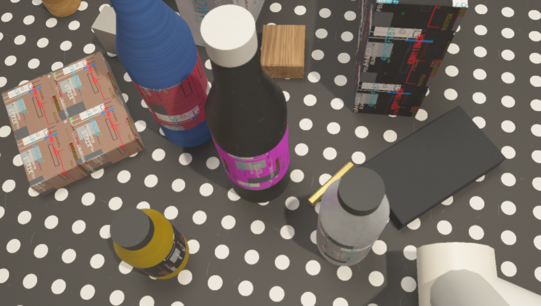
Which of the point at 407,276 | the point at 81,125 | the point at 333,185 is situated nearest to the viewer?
the point at 333,185

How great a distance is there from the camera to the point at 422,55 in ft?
1.30

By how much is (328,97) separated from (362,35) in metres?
0.08

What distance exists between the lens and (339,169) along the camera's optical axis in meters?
0.47

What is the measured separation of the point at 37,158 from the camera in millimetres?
468

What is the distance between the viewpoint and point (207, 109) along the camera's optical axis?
340mm

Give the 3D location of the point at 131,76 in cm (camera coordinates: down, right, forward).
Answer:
(-6.0, -11.0, 38.4)

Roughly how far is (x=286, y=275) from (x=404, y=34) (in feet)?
0.75

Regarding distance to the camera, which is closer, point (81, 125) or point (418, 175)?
point (418, 175)

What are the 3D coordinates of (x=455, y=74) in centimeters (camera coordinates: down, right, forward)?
(-8.3, 19.4, 50.9)

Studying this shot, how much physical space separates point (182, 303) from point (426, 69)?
0.971ft

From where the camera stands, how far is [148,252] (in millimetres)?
371

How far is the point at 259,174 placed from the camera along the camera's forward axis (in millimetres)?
394

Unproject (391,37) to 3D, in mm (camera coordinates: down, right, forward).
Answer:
(-90, 94, 378)

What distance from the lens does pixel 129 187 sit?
480 mm

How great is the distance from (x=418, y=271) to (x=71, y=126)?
34.8 centimetres

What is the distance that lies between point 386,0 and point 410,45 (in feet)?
0.18

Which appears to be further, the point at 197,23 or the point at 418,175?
the point at 197,23

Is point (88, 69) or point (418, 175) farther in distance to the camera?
point (88, 69)

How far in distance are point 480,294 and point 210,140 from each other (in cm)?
29.7

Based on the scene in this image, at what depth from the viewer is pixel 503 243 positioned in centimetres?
43.9

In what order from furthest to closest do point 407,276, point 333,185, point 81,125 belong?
point 81,125 > point 407,276 > point 333,185

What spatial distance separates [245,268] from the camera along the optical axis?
443mm
